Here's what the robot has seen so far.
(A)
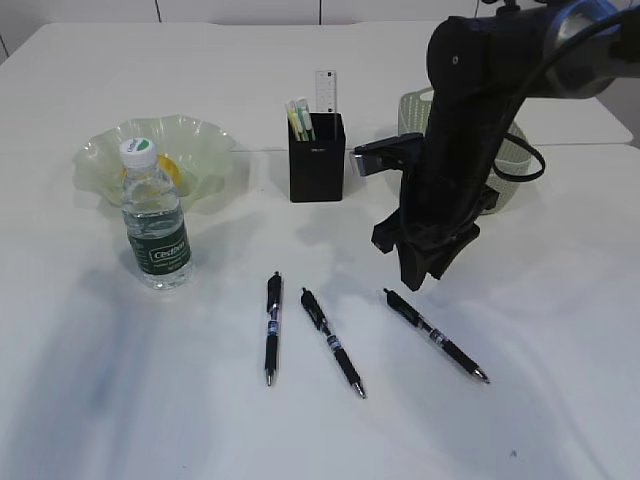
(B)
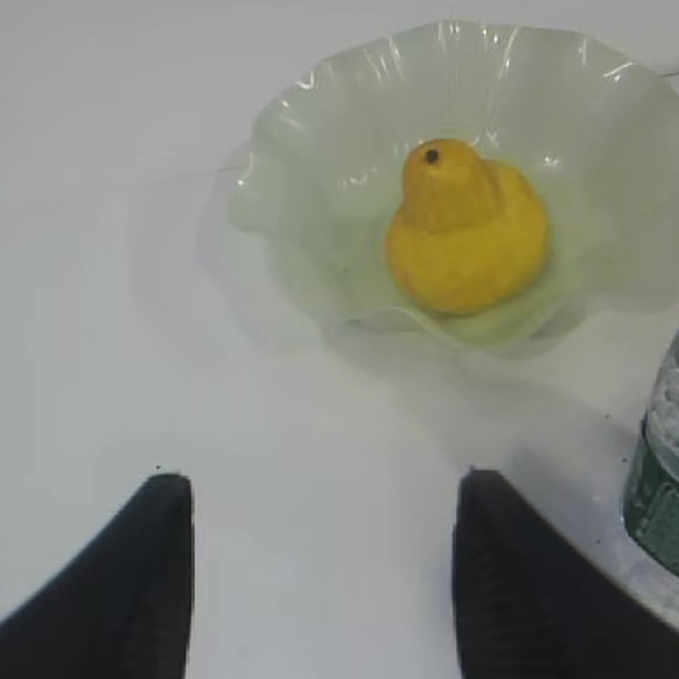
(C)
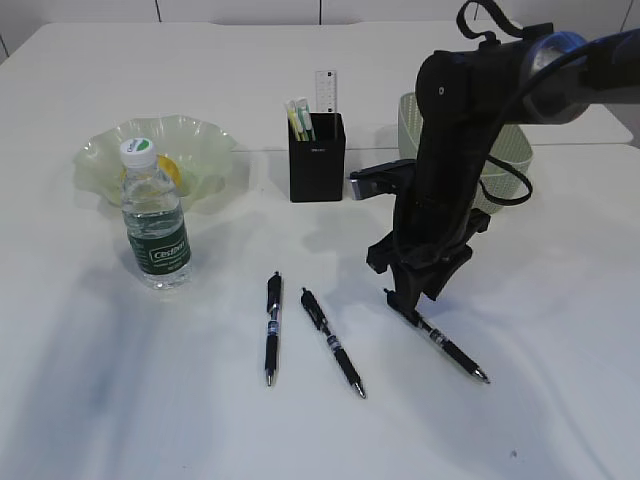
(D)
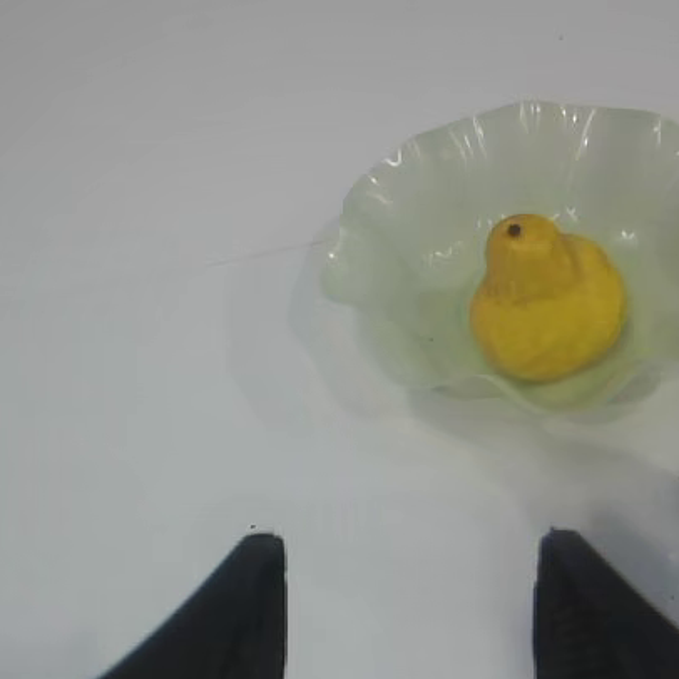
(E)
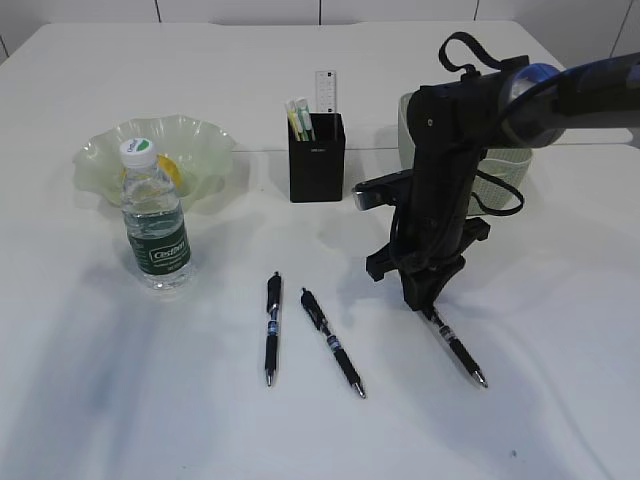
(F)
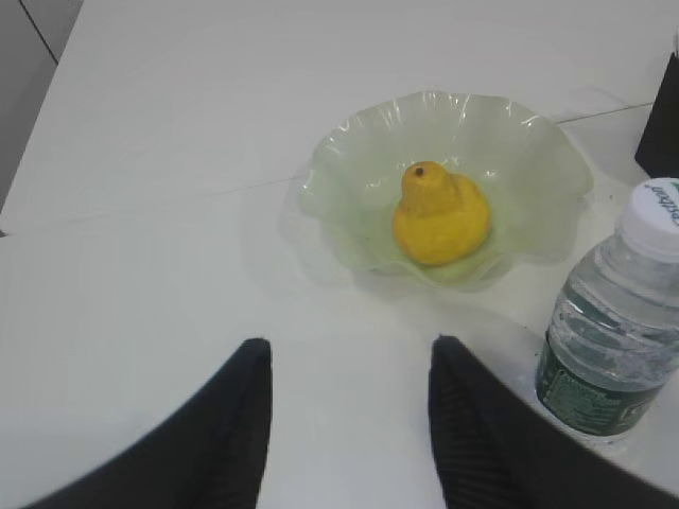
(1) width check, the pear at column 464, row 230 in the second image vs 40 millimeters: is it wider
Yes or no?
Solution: Yes.
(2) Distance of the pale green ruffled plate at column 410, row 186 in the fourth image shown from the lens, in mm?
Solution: Approximately 458 millimeters.
